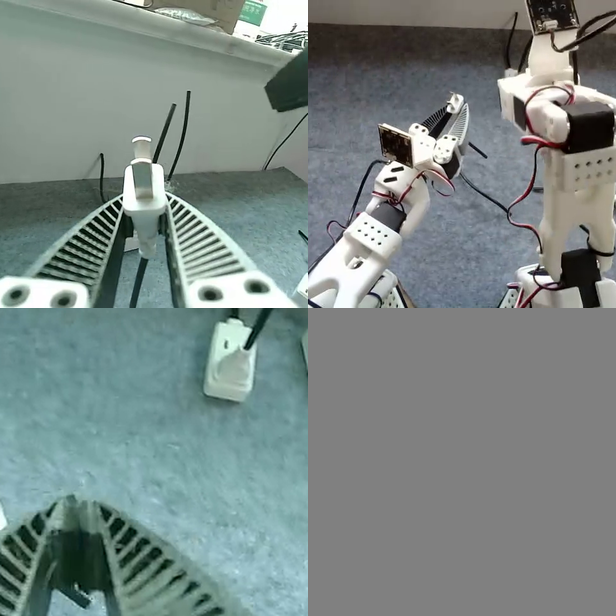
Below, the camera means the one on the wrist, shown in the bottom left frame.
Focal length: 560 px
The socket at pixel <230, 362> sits 36.6 centimetres from the camera.
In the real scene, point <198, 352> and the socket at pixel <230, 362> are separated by 2.9 centimetres, point to point.
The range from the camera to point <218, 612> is 9.5 centimetres.
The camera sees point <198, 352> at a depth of 38.6 centimetres.
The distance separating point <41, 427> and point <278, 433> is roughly 15.5 centimetres.
